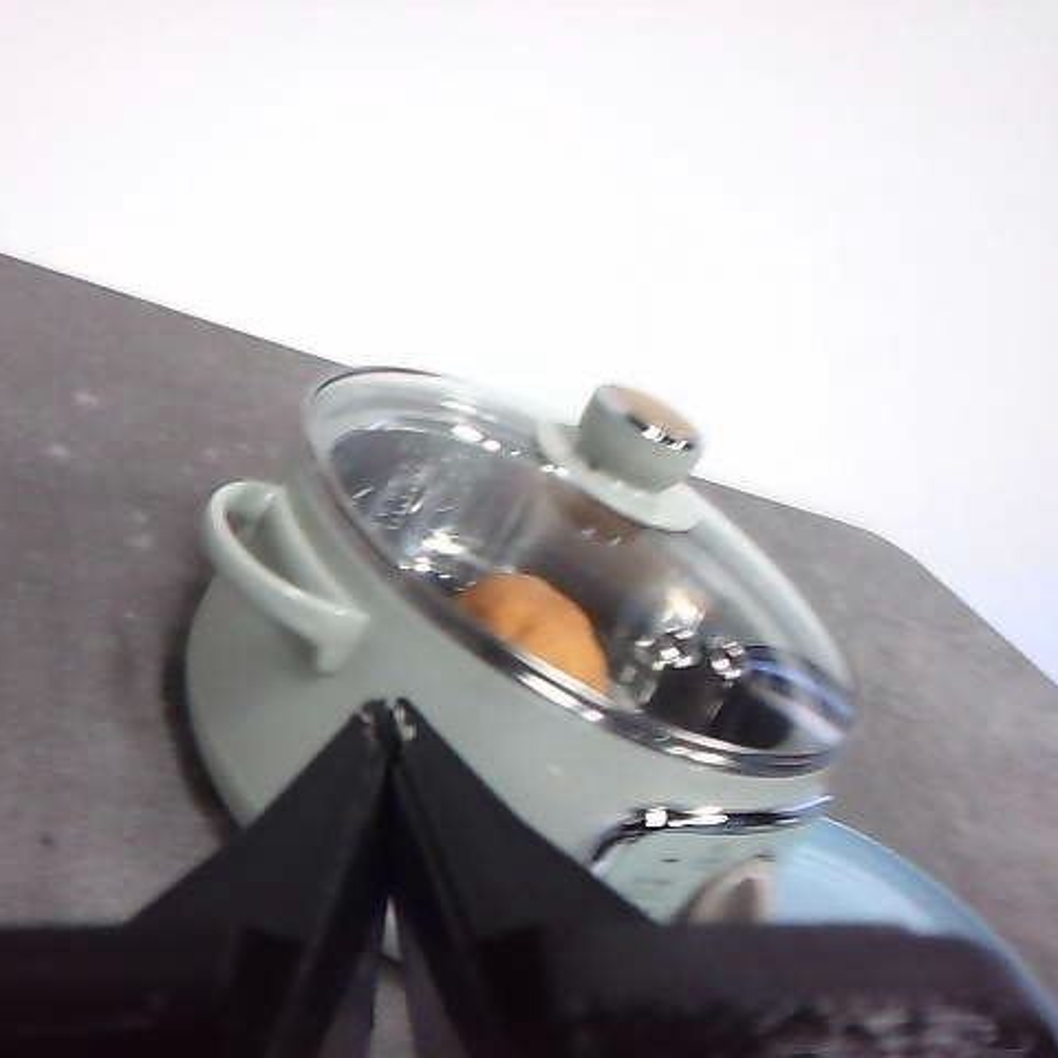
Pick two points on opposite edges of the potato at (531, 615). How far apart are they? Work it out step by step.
Actual size: about 6.3 cm
Endpoints: (478, 581), (606, 663)
Apparent size = sqrt((606 - 478)^2 + (663 - 581)^2) = 152 px
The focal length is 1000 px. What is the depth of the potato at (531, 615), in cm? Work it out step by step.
Depth = focal length * actual size / apparent size = 1000 * 6.3 / 152 = 41.4 cm
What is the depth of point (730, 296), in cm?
94.3
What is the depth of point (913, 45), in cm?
84.1
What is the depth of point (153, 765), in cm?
38.8
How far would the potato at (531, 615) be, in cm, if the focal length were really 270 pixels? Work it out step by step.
Depth = focal length * actual size / apparent size = 270 * 6.3 / 152 = 11.2 cm
